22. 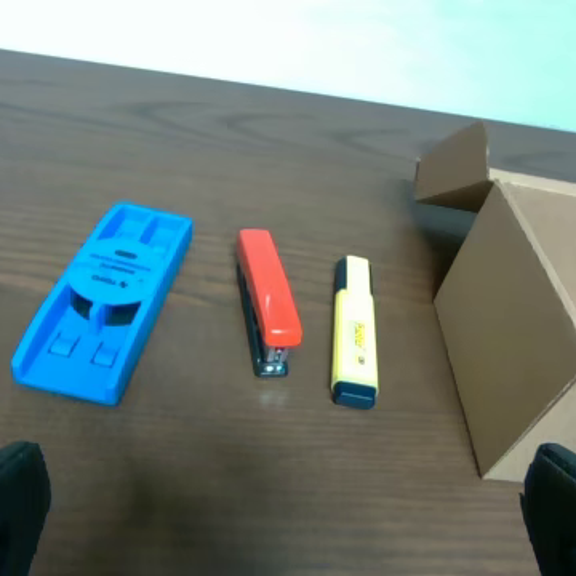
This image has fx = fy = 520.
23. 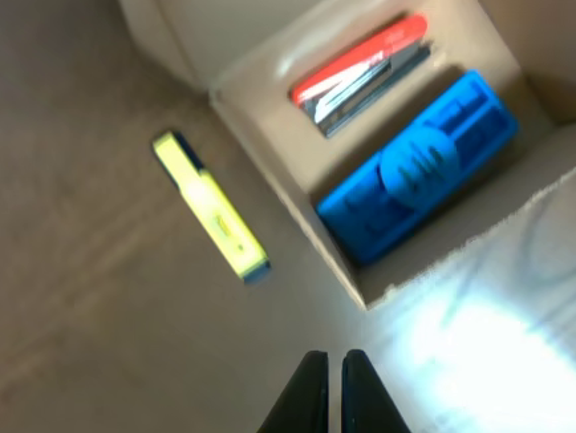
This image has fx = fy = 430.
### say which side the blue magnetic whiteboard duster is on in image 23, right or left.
right

